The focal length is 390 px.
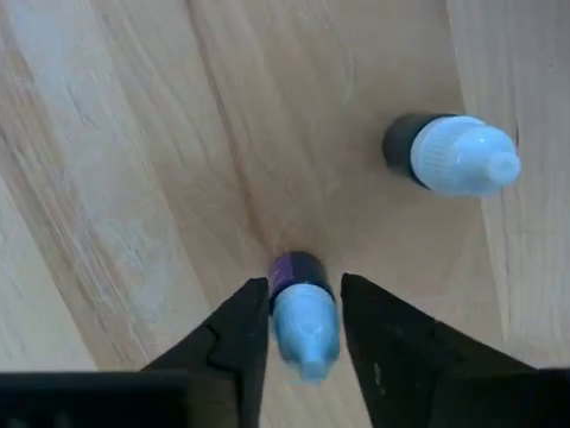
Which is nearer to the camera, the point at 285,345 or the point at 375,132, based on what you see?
the point at 285,345

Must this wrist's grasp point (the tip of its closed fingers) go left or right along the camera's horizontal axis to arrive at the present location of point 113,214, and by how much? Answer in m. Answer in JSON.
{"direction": "left", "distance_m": 0.058}

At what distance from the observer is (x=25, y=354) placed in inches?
5.03

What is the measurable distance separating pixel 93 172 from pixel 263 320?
0.069 m

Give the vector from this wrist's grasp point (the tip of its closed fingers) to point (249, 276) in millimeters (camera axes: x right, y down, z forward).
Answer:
(-16, 0, 14)

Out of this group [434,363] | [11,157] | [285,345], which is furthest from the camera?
[11,157]

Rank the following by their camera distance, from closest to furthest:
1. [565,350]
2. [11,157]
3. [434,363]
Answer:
[434,363], [11,157], [565,350]

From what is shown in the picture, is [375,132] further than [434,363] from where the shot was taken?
Yes

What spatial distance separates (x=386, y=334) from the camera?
0.076 metres

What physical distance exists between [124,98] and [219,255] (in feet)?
0.177

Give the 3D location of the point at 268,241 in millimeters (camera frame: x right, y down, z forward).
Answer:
(-5, 9, 120)

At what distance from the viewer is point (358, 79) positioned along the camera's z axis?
0.357 feet

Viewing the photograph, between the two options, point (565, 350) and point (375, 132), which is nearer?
point (375, 132)

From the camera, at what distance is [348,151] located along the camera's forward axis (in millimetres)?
114

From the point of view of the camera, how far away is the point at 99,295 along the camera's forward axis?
0.123 meters

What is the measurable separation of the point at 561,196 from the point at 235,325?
0.108 meters

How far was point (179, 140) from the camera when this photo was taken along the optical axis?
0.111 m

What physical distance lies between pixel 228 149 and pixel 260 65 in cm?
2.5

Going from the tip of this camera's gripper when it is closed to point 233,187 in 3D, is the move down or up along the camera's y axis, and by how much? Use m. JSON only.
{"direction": "up", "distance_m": 0.028}

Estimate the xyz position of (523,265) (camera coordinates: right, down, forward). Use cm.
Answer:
(7.6, 1.7, 12.6)

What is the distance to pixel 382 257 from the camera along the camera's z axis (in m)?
0.123

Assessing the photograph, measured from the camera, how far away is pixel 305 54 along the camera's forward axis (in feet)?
0.349

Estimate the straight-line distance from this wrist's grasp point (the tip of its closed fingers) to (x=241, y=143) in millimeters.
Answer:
45

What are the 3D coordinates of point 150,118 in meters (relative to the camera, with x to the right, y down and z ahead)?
(-0.039, -0.028, 0.109)

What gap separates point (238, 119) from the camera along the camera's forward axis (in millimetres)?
110

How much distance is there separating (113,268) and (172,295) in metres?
0.021

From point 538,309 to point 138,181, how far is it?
0.136 meters
